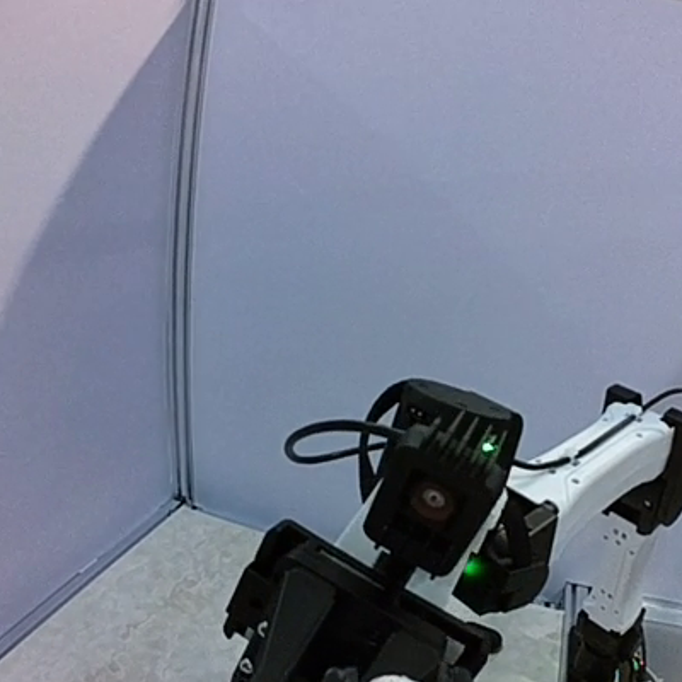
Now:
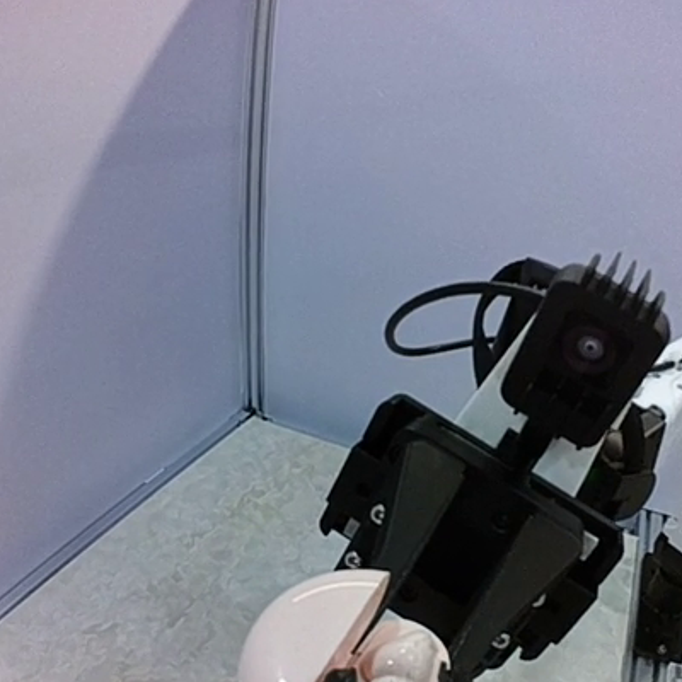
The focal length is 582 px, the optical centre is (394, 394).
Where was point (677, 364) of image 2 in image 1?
[573, 459]
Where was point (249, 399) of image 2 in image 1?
[179, 489]
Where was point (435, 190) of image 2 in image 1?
[354, 285]
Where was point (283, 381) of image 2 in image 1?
[212, 470]
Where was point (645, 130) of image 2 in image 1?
[556, 222]
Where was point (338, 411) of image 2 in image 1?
[265, 500]
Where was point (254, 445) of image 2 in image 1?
[185, 535]
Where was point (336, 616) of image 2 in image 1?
moved
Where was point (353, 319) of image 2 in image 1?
[278, 411]
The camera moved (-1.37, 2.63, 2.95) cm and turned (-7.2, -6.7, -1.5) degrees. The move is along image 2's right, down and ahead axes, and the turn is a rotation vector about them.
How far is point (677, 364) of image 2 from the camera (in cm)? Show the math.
Same point in image 1: (573, 459)
Lens distortion: too large to triangulate
Estimated depth ≈ 36.9 cm
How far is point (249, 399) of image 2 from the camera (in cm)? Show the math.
Same point in image 1: (179, 489)
Lens distortion: too large to triangulate
Estimated depth ≈ 110.8 cm
